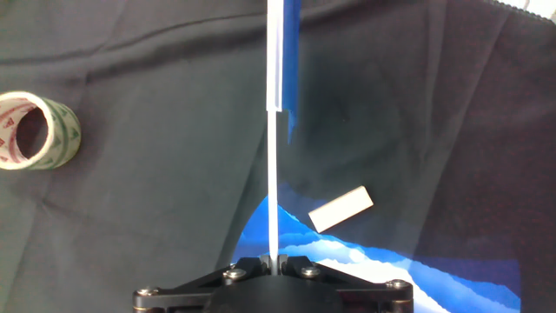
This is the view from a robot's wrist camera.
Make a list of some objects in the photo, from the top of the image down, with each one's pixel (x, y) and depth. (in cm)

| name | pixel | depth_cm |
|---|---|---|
| tape roll | [62, 142] | 44.0 |
| wooden block | [358, 200] | 47.0 |

